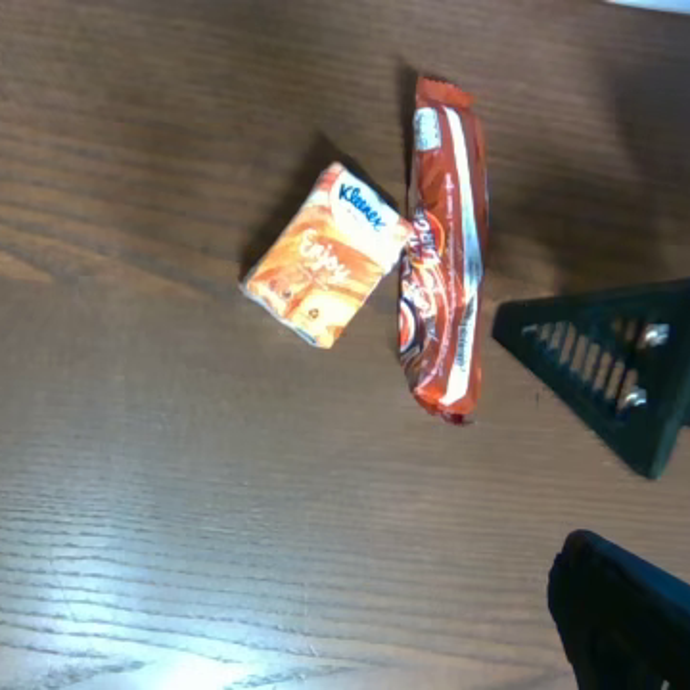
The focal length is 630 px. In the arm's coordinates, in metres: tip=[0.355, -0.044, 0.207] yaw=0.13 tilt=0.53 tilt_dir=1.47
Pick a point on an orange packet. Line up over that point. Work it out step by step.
Orange packet: pixel (334, 252)
Going straight down, the gripper lands at: (192, 438)
Gap right in the picture ≈ 0.063 m
Gap up in the picture ≈ 0.089 m
Picture right, in the arm's axes = (cos(yaw), sin(yaw)) = (cos(0.13), sin(0.13)) = (0.992, 0.130)
Picture up, in the arm's axes = (-sin(yaw), cos(yaw)) = (-0.130, 0.992)
Move = gap right × picture right + gap up × picture up = 0.063 × (0.992, 0.130) + 0.089 × (-0.130, 0.992) = (0.051, 0.096) m
Goal = tip + move = (0.355, -0.044) + (0.051, 0.096) = (0.406, 0.052) m
Distance to move = √(0.051² + 0.096²) = 0.109 m
Lined up before the move (within 0.02 m)? 0.109 ≥ 0.02, so no
